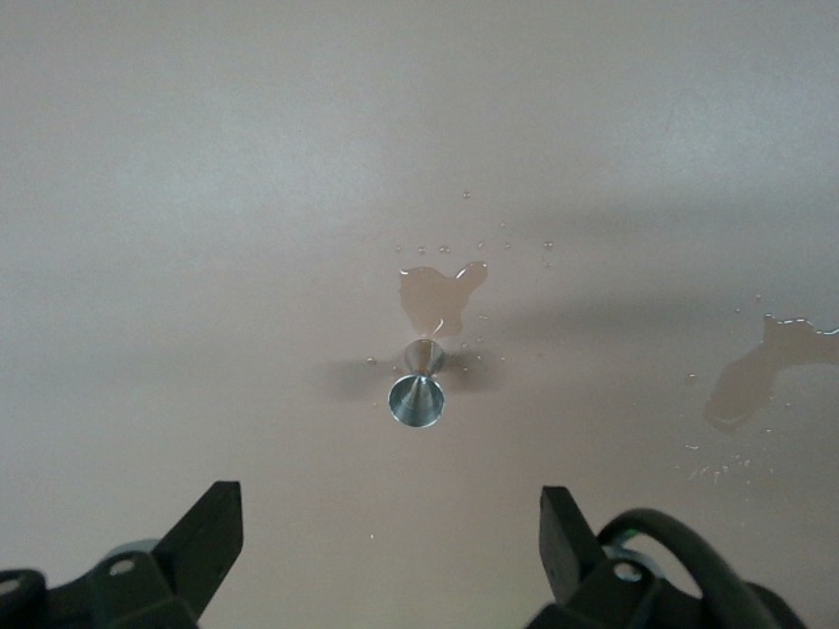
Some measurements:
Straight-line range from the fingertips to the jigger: 28 cm.
